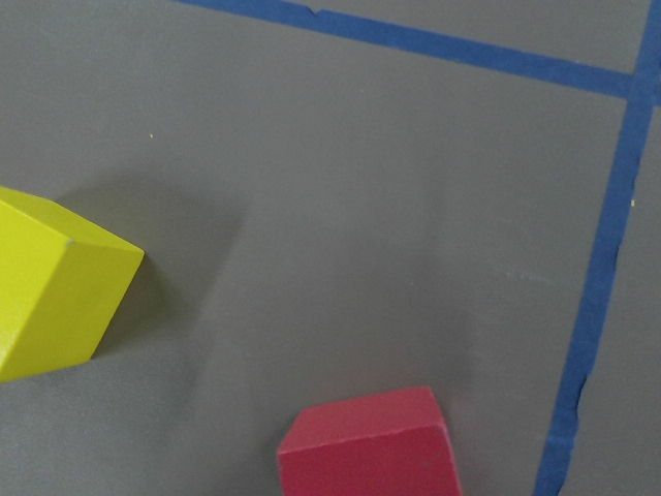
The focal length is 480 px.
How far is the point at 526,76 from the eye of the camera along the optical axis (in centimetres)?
18.8

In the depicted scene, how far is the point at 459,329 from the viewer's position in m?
0.183

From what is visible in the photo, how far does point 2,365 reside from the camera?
145 millimetres

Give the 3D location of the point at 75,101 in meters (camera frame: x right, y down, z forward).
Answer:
(-0.111, -0.064, 0.208)

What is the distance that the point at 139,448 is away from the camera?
0.193 metres

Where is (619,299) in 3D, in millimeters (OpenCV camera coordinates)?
(107, 18, 178)

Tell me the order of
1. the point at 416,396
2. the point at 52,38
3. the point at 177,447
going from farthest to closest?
the point at 52,38 → the point at 177,447 → the point at 416,396

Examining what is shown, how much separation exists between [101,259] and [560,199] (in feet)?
0.557

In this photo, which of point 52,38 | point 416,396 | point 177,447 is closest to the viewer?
point 416,396

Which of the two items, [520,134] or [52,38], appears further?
[52,38]

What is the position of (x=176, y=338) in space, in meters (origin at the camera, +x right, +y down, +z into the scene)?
(-0.063, 0.036, 0.194)

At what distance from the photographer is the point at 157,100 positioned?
0.204 m

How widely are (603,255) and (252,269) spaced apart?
0.442 feet

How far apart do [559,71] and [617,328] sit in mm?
100

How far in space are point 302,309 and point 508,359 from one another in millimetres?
81

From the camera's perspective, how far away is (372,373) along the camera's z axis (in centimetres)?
18.5

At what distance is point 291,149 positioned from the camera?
196mm

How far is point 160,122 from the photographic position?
20.3cm

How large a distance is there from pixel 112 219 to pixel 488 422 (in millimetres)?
171

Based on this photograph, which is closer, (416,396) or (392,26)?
(416,396)

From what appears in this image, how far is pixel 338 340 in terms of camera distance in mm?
188

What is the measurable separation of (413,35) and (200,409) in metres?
0.173
